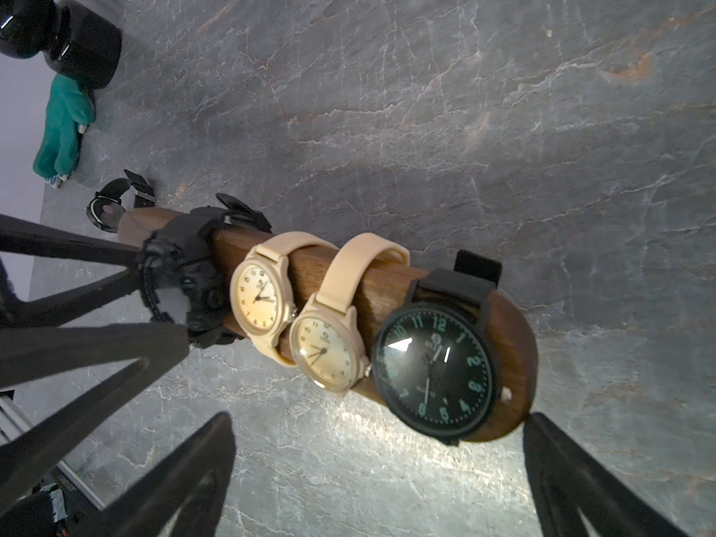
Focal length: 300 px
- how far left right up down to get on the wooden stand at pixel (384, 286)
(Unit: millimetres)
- It needs 2 mm right and 32 mm up.
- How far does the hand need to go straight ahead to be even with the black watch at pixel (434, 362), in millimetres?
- The black watch at pixel (434, 362) is 8 mm ahead.
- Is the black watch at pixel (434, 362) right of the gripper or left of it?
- Right, judging by the image.
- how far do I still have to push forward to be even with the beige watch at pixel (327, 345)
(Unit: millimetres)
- About 24 mm.
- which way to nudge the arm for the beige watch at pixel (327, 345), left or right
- Hmm, left.
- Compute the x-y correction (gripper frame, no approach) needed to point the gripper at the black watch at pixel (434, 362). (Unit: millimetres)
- In the tool frame, pointing the fingers straight at the black watch at pixel (434, 362) calls for a shift of 18 mm right and 20 mm up.
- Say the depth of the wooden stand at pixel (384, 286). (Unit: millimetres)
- Somewhere near 109 mm.
